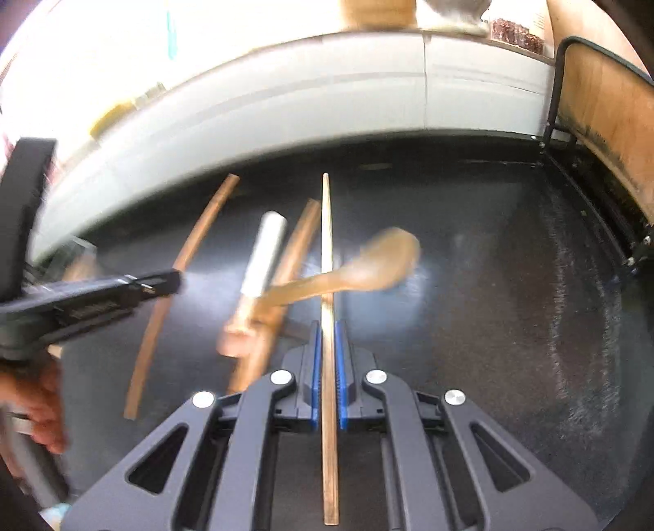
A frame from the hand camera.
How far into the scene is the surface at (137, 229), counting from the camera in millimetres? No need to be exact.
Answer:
~345 mm
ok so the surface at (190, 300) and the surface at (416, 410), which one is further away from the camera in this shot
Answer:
the surface at (190, 300)
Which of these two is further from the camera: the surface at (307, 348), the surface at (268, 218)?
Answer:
the surface at (268, 218)
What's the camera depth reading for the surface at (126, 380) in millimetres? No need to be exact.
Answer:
~192 mm
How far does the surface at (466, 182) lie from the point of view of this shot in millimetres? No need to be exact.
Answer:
~278 mm
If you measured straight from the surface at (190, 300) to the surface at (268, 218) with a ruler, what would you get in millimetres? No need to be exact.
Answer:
~130 mm
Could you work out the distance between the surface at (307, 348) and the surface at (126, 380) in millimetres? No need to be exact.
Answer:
~253 mm
